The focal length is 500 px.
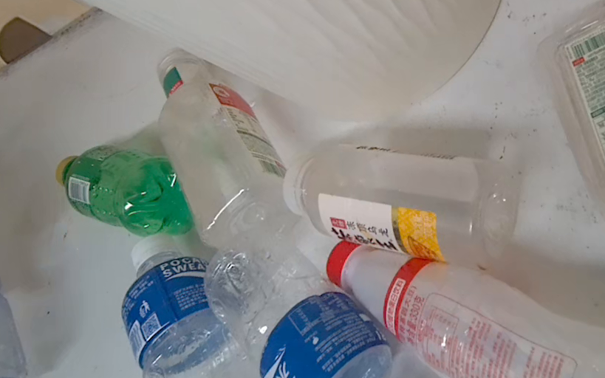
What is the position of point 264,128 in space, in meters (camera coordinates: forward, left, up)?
(0.449, 0.027, 0.050)

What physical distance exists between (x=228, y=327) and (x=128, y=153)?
18.8 cm

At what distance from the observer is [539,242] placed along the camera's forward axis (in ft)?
0.89

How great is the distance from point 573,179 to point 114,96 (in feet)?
1.66

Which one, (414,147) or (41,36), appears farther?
(41,36)

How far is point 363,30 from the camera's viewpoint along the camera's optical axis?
272mm

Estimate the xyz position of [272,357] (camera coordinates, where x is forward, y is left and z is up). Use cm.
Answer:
(30.2, 1.2, -8.6)

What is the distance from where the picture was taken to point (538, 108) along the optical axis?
28.8 centimetres

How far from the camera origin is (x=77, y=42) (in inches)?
27.94

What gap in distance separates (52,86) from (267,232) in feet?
1.54

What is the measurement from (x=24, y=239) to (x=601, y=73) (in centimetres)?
60.8

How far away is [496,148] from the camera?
0.30 metres

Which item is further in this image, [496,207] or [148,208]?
[148,208]

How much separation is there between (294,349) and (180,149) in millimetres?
176

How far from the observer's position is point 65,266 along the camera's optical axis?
0.58 metres

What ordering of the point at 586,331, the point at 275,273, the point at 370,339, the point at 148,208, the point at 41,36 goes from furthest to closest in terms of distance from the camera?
the point at 41,36 → the point at 148,208 → the point at 275,273 → the point at 370,339 → the point at 586,331

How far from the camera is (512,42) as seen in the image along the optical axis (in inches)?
12.23

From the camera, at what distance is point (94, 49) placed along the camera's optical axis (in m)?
0.68

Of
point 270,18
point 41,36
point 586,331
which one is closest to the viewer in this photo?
point 586,331

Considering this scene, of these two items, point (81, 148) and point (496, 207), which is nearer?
point (496, 207)

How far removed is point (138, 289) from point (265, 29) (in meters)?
0.21

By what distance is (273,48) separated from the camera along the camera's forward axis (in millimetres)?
276

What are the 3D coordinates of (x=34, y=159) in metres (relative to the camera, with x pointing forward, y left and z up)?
(0.680, 0.287, 0.038)
